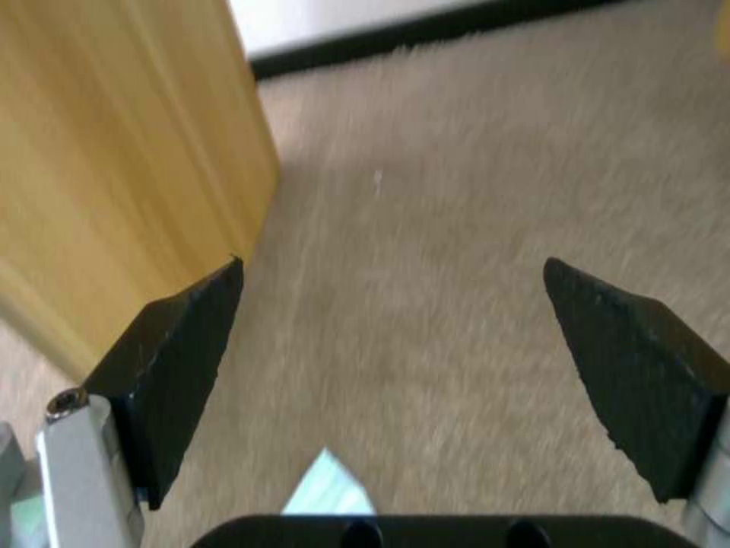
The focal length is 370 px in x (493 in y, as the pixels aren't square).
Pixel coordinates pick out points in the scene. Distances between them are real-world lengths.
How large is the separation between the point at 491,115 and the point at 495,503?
0.459 m

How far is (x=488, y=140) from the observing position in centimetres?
57.6

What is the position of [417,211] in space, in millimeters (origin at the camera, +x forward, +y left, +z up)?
(529, -72, 66)

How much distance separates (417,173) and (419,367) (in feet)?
0.846

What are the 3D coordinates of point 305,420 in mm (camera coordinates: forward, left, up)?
(403, 67, -120)

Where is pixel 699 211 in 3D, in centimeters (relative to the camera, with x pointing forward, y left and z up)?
(42.3, -38.5, 5.4)

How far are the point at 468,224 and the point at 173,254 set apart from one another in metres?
0.356

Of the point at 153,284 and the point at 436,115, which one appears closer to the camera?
the point at 153,284

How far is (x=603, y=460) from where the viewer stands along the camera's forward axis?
1.040ft

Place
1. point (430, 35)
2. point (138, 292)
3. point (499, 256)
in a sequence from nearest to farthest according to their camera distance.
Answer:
1. point (138, 292)
2. point (499, 256)
3. point (430, 35)

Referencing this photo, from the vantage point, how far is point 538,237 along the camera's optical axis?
1.499 feet

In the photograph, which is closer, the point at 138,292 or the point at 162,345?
the point at 162,345

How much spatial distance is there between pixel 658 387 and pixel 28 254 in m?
0.346

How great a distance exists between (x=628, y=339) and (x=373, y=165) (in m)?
0.545

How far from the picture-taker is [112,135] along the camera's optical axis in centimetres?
31.9

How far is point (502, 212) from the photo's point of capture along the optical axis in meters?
0.493

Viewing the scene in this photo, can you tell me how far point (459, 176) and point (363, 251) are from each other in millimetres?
170

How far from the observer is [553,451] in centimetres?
33.0

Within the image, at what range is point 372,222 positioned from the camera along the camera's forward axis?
0.539 m

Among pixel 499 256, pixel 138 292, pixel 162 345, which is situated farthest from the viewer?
pixel 499 256

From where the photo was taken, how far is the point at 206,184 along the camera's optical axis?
1.440 feet

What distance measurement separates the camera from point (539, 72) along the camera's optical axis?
25.20 inches

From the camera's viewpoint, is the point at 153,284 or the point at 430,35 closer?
the point at 153,284
